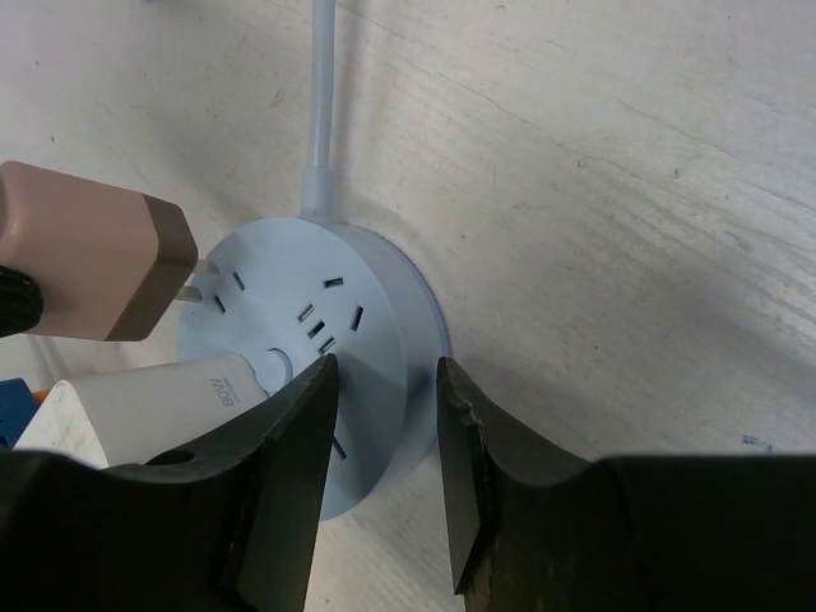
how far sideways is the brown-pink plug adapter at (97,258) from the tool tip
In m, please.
Maybe 0.070 meters to the left.

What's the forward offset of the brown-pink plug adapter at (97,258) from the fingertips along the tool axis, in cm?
That'd be 0.5 centimeters.

